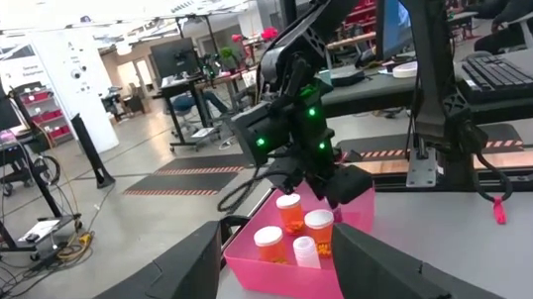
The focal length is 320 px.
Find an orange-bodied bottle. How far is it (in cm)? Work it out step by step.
Position in the image: (268, 236)
Edges: (257, 247), (283, 243)
Span in the image = sqrt((283 - 257)^2 + (247 - 243)^2) = 26 px
True span ≈ 4.0 cm
Depth = focal length * true span / span in the image = 320 * 4.0 / 26 = 49.2 cm
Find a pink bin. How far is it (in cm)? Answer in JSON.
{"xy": [290, 280], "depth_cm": 43.9}
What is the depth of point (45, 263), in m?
2.539
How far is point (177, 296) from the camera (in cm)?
6.1
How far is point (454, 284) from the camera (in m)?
0.064
